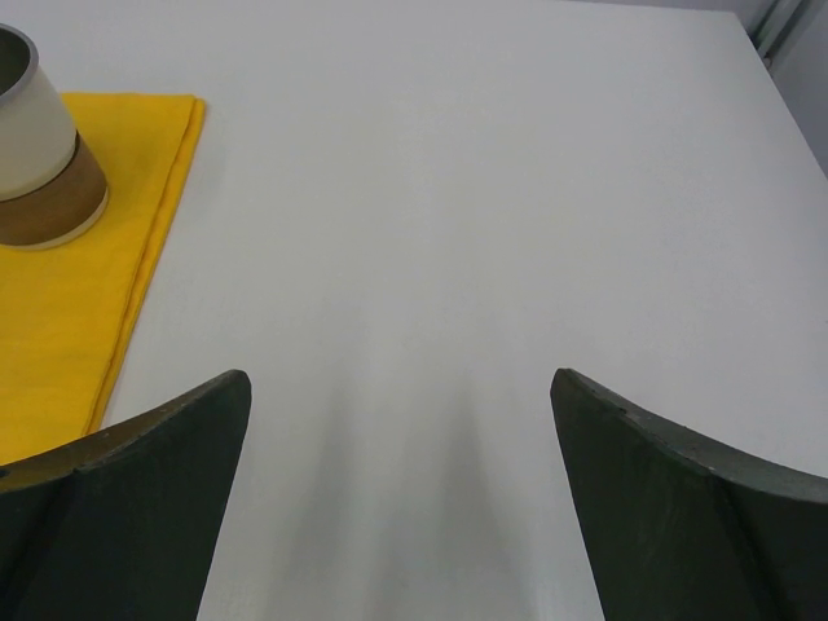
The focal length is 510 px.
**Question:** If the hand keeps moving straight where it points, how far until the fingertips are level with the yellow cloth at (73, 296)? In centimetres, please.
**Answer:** 9.0 centimetres

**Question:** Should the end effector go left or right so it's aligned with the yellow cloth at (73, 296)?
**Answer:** left

